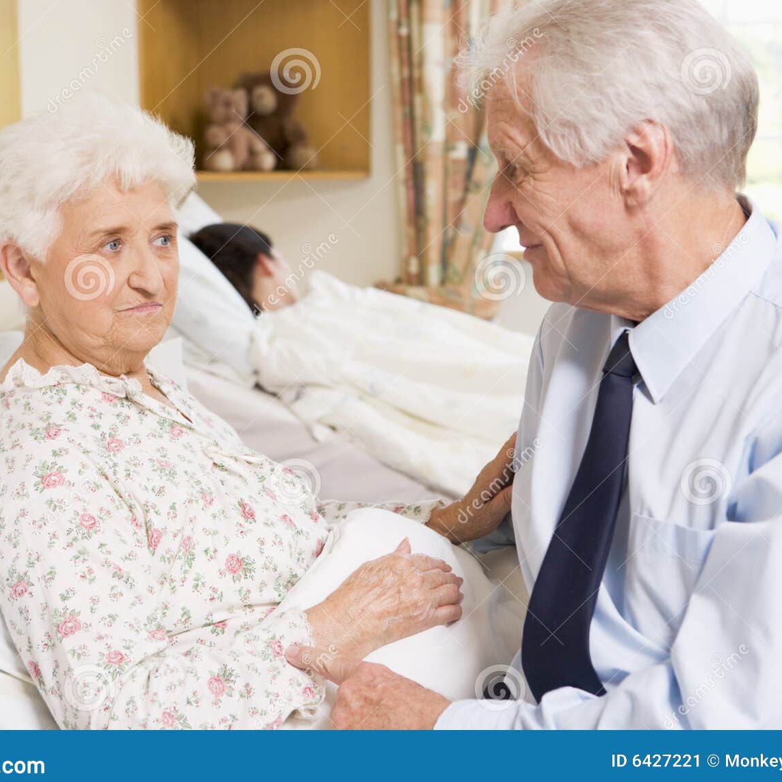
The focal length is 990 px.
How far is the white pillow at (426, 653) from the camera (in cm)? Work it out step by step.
Edges: (279, 608), (506, 610)
Real size ≈ 29.5 cm
Size in the image = √((506 - 279)² + (610 - 608)²) = 227 px
Distance from the camera = focal length · real size / size in the image = 990 · 29.5 / 227 = 128.7 cm
